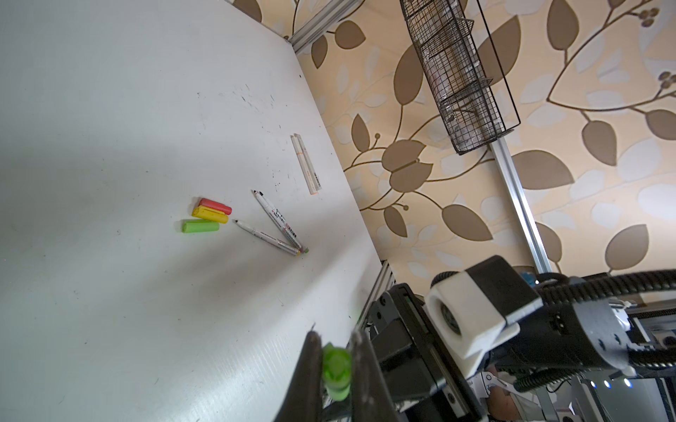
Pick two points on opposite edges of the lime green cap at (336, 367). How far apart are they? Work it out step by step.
True size ≈ 2.0 cm
Edge pixels: (336, 346), (336, 401)
Size in the image = 401 - 346 = 55 px
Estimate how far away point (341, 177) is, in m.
0.709
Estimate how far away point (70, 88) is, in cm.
22.6
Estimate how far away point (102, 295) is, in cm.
19.9
